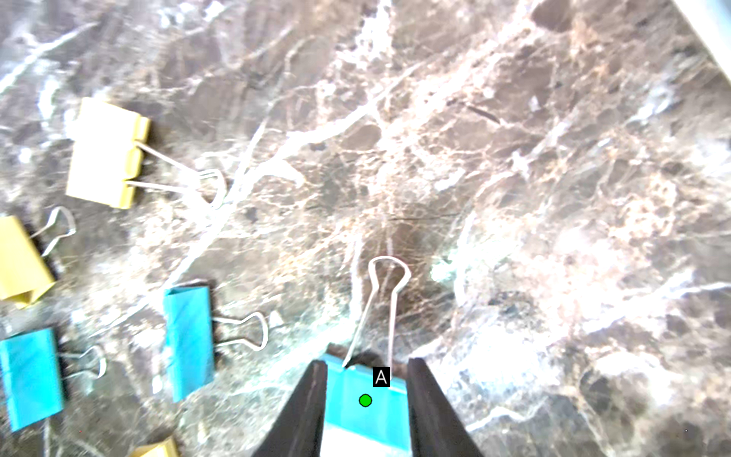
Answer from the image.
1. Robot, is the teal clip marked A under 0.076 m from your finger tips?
yes
